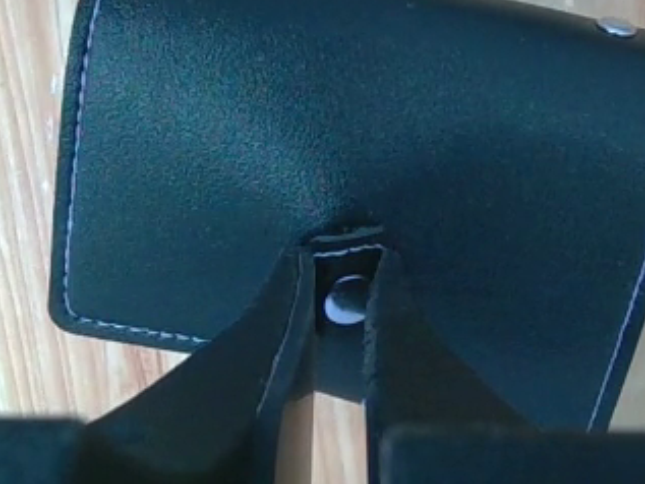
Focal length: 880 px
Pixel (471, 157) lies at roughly 14.2 cm from the camera.
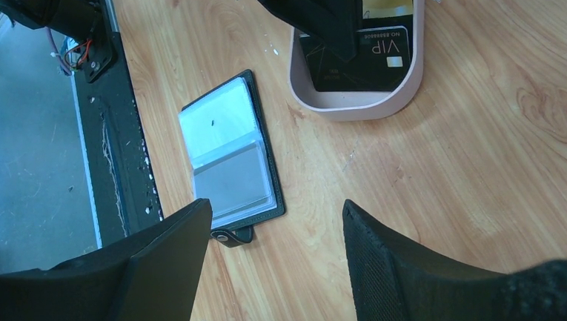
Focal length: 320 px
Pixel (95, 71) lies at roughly 49.5 cm from the camera.
